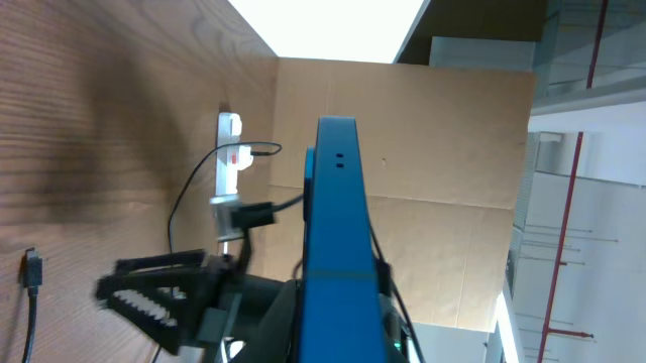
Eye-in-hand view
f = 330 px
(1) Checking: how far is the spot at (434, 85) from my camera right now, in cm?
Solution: 95.3
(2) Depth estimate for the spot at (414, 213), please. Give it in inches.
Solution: 40.4
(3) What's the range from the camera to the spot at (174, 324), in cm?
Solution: 25.5
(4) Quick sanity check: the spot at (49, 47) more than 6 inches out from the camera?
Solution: Yes
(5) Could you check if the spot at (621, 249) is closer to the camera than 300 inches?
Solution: Yes
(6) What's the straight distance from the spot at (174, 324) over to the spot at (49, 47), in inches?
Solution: 9.8
